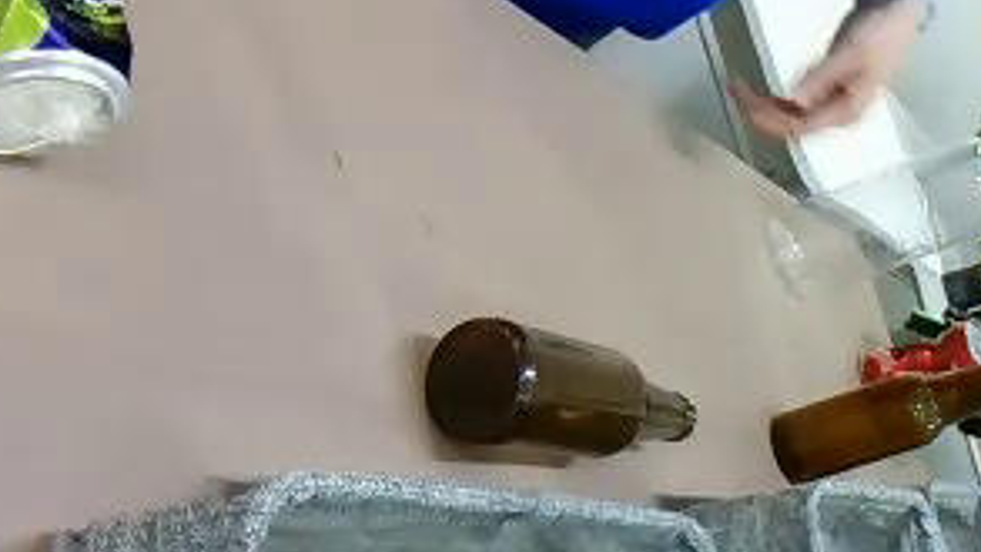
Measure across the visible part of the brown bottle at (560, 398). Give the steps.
Real size ≈ 4.8 cm
Opposite edges: (556, 447), (565, 340)
Size in pixels = √((565 − 556)² + (447 − 340)²) = 107 px
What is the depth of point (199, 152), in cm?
42.3
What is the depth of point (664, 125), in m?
0.877
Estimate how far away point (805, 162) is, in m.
1.248
